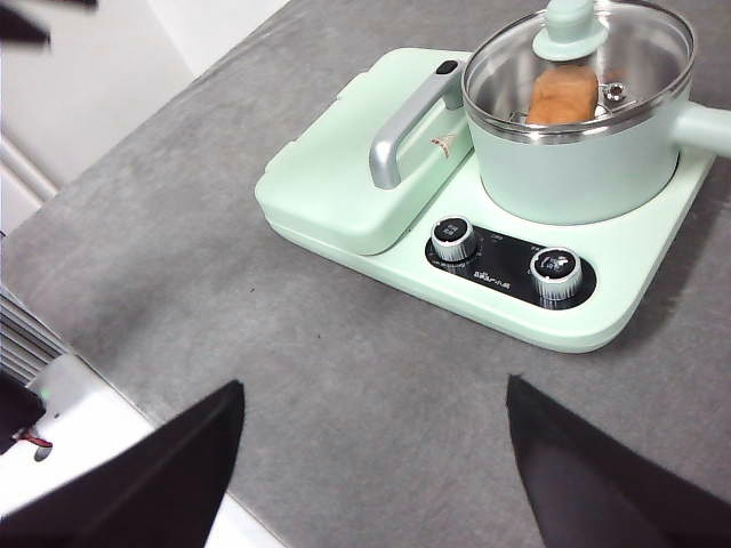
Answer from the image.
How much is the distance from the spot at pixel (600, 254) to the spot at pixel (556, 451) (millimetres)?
307 millimetres.

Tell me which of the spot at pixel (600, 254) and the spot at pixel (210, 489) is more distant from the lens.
The spot at pixel (600, 254).

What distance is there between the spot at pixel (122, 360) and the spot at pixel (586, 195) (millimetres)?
466 millimetres.

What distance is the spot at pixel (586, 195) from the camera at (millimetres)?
367 millimetres.

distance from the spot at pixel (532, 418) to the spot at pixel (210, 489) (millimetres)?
65 millimetres.

